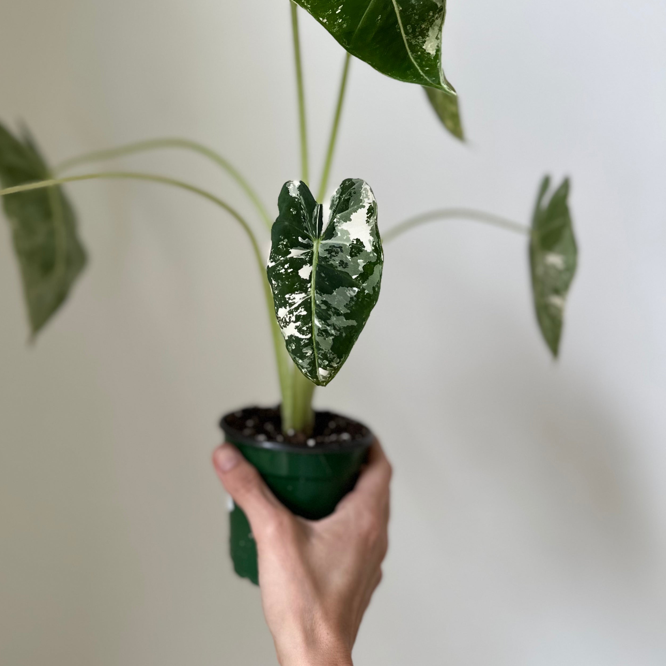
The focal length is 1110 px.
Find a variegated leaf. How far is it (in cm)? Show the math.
Pixel: (323, 273)
Opposite edges: (317, 382), (341, 182)
Size in the image = √((341 - 317)² + (382 - 182)²) = 201 px
Actual size ≈ 11.4 cm
Distance = focal length · actual size / size in the image = 1110 · 11.4 / 201 = 63.0 cm
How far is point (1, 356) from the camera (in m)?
0.990
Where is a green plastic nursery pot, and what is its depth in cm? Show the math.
Pixel: (293, 474)
Opposite edges: (229, 532), (358, 422)
Size in the image = √((358 - 229)² + (532 - 422)²) = 170 px
Actual size ≈ 12.1 cm
Distance = focal length · actual size / size in the image = 1110 · 12.1 / 170 = 79.0 cm
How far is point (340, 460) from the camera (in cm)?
79.4
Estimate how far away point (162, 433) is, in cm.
105.6
